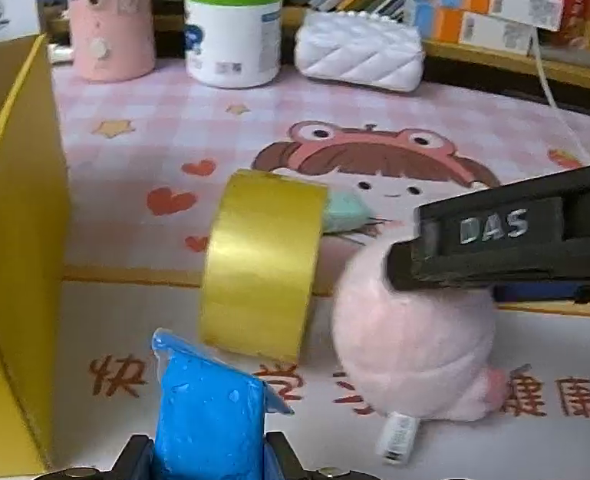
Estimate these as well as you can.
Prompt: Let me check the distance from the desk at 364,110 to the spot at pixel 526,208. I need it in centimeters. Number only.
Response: 43.0

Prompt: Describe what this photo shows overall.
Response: A cluttered tabletop with a cartoon-printed covering is seen close up, with a blue wrapped item at the bottom held near dark gripper parts. A shiny yellow object and a fluffy round pink item stand in the middle, and a black bar reaches in from the right. Containers and a white quilted item sit along the back.

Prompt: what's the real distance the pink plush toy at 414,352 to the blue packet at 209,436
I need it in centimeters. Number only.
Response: 10.3

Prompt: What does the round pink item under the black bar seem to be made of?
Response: Soft, fluffy plush fabric

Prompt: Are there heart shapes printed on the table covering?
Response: Yes, there are red hearts printed on it.

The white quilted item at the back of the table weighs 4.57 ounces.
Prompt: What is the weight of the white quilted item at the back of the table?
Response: 4.57 ounces

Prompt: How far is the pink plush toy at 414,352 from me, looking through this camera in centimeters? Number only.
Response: 21.0

